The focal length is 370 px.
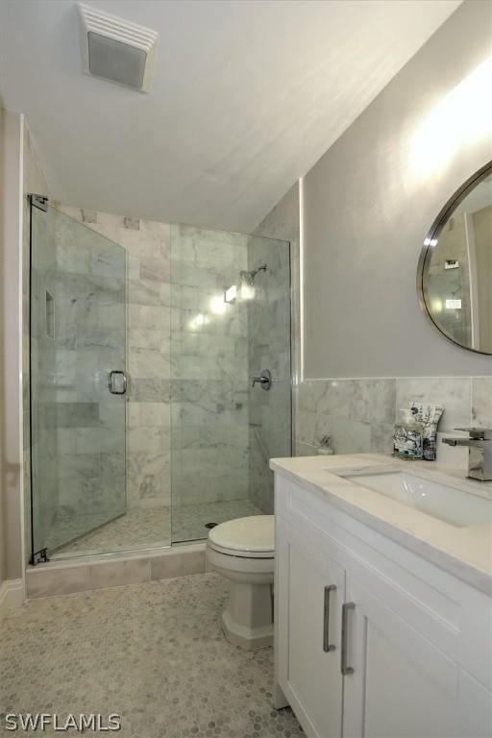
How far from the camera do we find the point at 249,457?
8.43 feet

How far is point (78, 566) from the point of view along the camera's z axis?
199 cm

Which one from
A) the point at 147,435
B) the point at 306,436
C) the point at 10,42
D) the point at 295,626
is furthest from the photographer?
the point at 147,435

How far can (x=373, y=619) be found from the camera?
2.48 feet

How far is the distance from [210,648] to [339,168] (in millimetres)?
2381

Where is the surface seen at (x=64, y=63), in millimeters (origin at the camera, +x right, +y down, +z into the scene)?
(-775, -1305, 1565)

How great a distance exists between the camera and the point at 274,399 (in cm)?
254

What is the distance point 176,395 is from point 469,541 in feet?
6.78

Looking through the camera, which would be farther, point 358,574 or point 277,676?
point 277,676

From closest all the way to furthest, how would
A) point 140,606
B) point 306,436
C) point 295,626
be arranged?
point 295,626 < point 140,606 < point 306,436

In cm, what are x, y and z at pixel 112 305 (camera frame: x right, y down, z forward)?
(-104, -50, 287)

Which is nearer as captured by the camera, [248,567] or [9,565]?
[248,567]

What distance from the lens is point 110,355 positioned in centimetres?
282

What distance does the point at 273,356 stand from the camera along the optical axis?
99.9 inches

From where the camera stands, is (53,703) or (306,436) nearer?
(53,703)

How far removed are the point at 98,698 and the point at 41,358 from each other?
1.72m

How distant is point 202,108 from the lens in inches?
70.3

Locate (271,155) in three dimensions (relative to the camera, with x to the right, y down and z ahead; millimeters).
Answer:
(147, -1237, 2117)

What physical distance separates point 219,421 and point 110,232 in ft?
6.07

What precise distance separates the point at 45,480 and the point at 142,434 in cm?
88

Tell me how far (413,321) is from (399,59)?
3.49 feet

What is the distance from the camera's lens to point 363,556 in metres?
0.80

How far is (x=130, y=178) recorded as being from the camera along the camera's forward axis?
242 centimetres
